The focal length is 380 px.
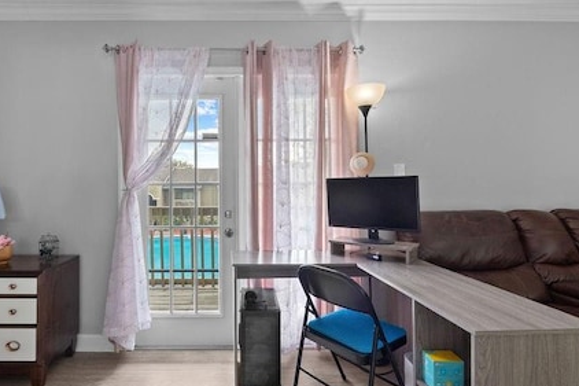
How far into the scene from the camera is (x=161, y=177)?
9.41 ft

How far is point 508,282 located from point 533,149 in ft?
3.82

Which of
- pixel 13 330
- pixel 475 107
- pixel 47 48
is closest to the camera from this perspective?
pixel 13 330

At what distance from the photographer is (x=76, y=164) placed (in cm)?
271

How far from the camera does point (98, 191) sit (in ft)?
8.98

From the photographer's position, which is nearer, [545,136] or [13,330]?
[13,330]

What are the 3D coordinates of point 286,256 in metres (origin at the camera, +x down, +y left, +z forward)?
(0.42, 0.04, 2.59)

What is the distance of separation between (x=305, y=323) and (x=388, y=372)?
77 cm

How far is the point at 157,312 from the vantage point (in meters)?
2.86

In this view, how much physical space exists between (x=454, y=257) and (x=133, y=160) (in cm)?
231

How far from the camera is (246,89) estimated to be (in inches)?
111

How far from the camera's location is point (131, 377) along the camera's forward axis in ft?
7.93

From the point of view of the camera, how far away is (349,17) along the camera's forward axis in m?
2.99

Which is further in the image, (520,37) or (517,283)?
(520,37)

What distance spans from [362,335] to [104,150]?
2179 millimetres

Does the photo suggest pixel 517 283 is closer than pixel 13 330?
No

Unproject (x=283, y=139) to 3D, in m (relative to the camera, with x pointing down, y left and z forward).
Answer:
(-0.40, 0.06, 2.84)

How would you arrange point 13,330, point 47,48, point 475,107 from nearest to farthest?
point 13,330
point 47,48
point 475,107

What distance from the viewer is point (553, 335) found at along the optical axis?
4.36ft

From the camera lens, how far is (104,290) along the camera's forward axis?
8.99 ft

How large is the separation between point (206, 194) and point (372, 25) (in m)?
1.83

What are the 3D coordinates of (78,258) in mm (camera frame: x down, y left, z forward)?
(499, 1597, 2704)

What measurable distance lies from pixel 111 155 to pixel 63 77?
702 mm
